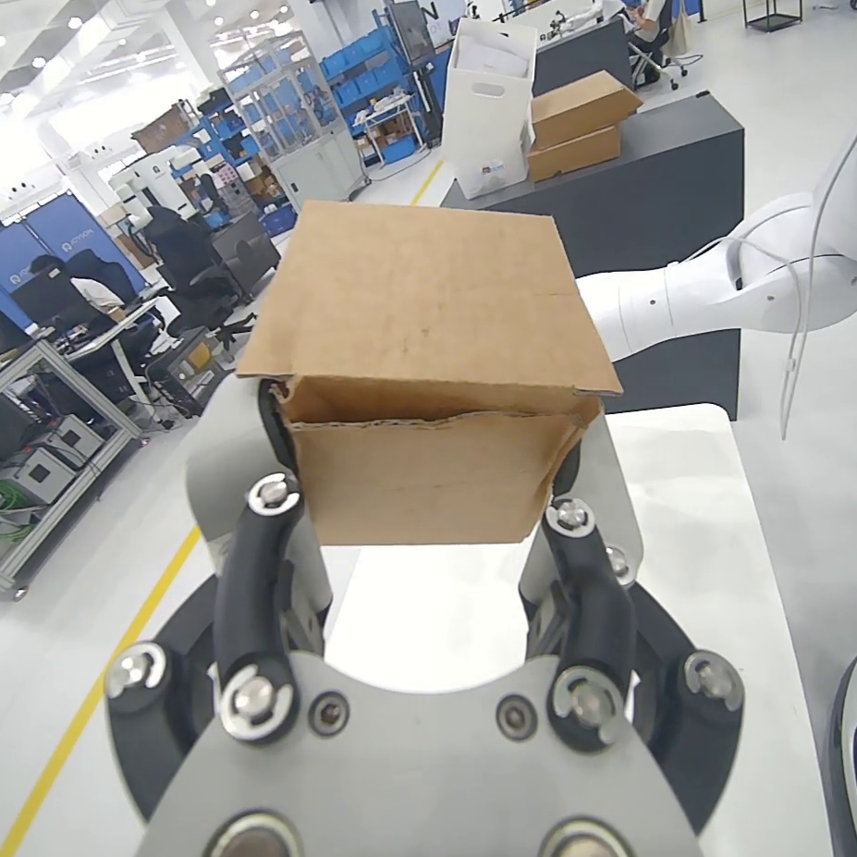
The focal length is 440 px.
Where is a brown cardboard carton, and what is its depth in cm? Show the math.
Position in the image: (570, 111)
Edge pixels: (534, 123), (629, 90)
Size in the image = √((629 - 534)² + (123 - 90)²) = 101 px
Physical size ≈ 21.4 cm
Distance = focal length · physical size / size in the image = 440 · 21.4 / 101 = 93.2 cm
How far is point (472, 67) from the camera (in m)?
1.040
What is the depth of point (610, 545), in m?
0.089
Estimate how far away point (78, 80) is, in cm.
565.5
